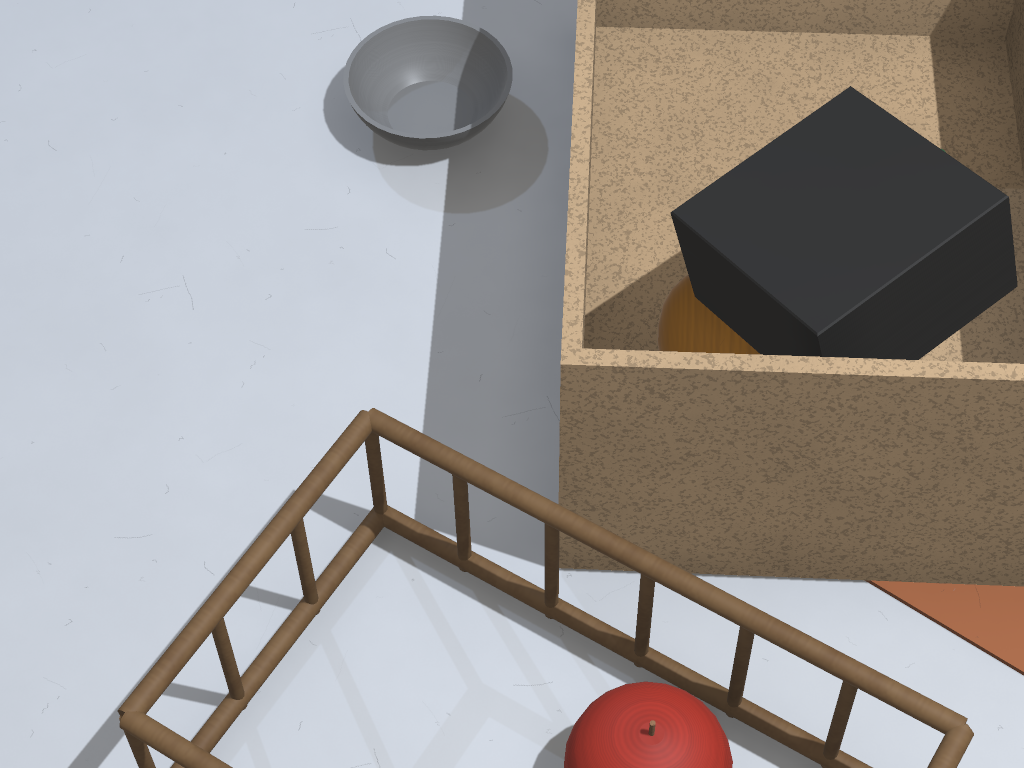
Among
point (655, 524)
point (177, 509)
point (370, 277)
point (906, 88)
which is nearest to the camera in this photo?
point (655, 524)

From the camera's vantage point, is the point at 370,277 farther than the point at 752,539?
Yes

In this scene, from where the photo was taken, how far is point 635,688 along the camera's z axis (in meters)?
0.84

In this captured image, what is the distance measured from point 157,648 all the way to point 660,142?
407mm

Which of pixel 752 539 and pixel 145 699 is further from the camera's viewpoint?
pixel 752 539

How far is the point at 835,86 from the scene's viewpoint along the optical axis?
1.12 m

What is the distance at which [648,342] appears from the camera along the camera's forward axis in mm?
1016

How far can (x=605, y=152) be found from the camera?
3.589 ft

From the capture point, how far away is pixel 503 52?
110.2 cm

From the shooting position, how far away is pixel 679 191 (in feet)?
3.53

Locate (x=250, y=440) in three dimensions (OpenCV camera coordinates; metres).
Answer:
(-0.135, 0.029, 0.990)

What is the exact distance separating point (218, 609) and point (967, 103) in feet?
1.80

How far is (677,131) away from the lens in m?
1.10

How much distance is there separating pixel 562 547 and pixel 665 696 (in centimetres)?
11.5

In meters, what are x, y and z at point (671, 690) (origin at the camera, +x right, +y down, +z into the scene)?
(0.070, 0.134, 0.841)

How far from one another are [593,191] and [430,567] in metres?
0.25

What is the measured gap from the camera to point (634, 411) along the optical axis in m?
0.83
